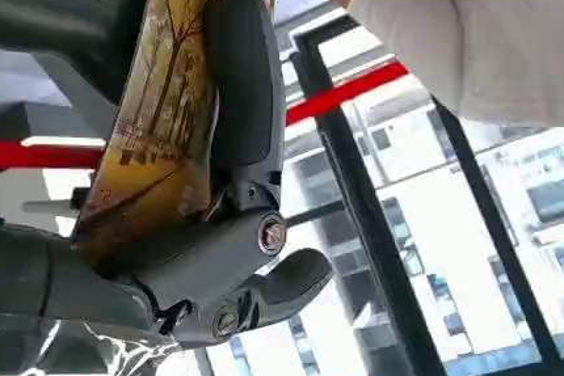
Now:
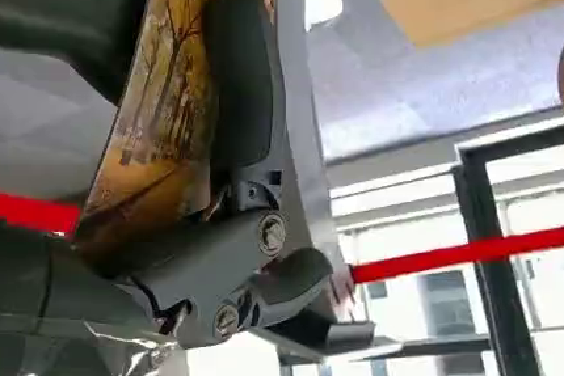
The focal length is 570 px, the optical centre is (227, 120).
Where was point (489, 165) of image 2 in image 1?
[320, 48]
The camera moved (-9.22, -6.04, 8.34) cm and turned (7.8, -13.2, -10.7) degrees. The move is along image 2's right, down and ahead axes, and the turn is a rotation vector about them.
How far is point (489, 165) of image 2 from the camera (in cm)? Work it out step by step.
Same point in image 1: (320, 48)
Lens distortion: small
Corrected for the turn = (320, 48) rotated by (-7.8, 13.2, 10.7) degrees = (467, 156)
Shift in x = 467 − 489 = -22 px
Pixels from centre = 467 − 227 = 240 px
Depth = (focal length × move right − pixels from centre × move ahead) ÷ shift = (570 × (-9.22) − 240 × 8.34) ÷ (-22) = (-5255.4 − 2001.6) ÷ (-22) = -7257 ÷ (-22) = 329.9 cm
